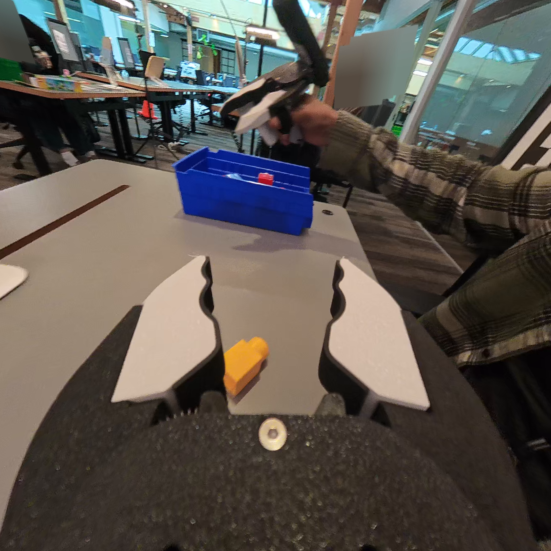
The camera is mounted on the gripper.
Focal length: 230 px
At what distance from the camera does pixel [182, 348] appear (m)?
Maybe 0.072 meters.
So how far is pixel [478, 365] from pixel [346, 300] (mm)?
Best guess: 354 millimeters.
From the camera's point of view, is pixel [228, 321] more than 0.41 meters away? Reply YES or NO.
NO
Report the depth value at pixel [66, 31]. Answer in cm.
229.5 centimeters.
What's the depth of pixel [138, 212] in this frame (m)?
That's 0.484 meters.
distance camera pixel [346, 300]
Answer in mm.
Its depth is about 94 millimeters.
